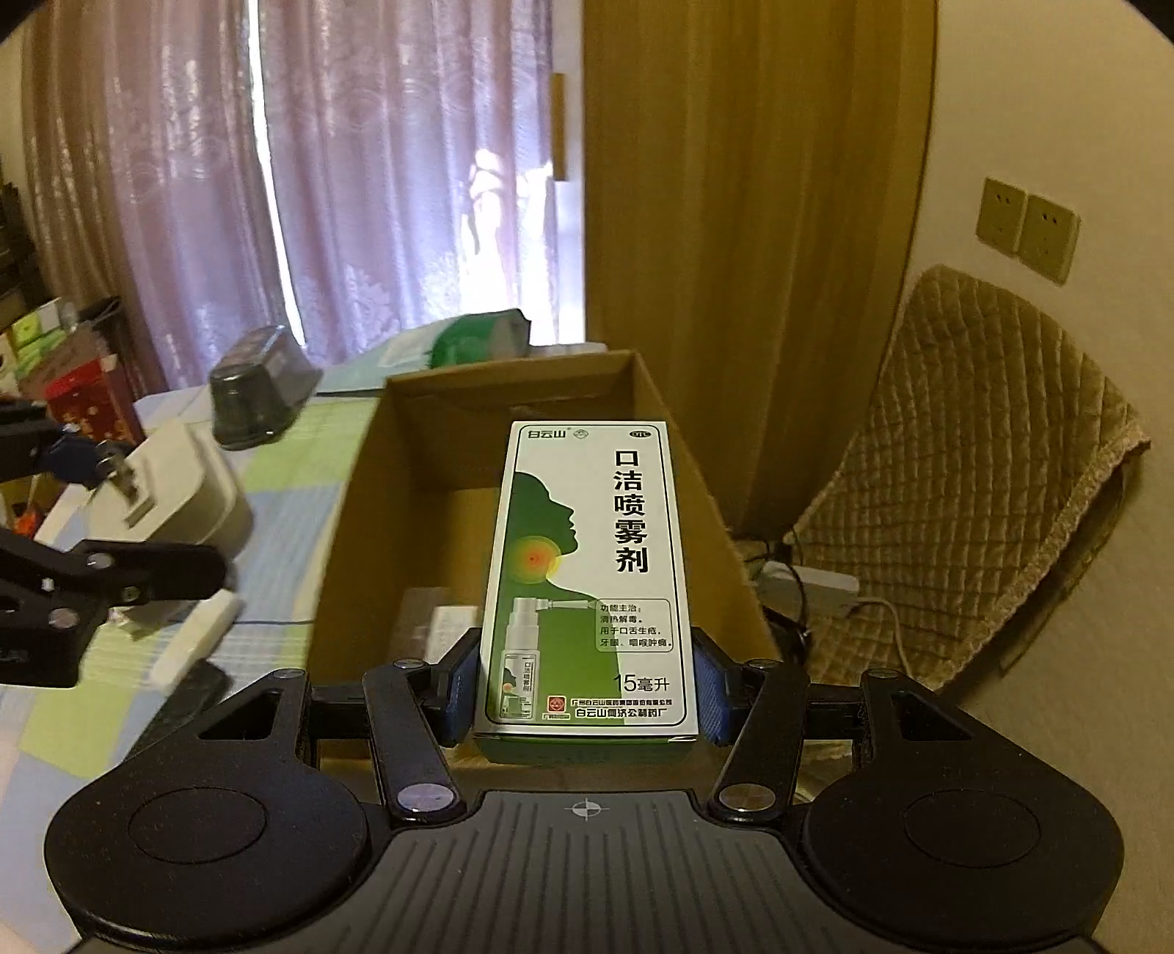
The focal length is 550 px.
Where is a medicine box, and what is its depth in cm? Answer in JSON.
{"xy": [588, 580], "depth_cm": 13.6}
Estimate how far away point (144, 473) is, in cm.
14.4
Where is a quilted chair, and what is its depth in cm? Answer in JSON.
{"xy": [976, 470], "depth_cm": 52.2}
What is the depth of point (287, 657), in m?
0.37
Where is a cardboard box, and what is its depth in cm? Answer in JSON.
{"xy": [353, 529], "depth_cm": 31.3}
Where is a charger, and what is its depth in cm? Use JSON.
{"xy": [184, 492], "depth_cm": 13.8}
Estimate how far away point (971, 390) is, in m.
0.53
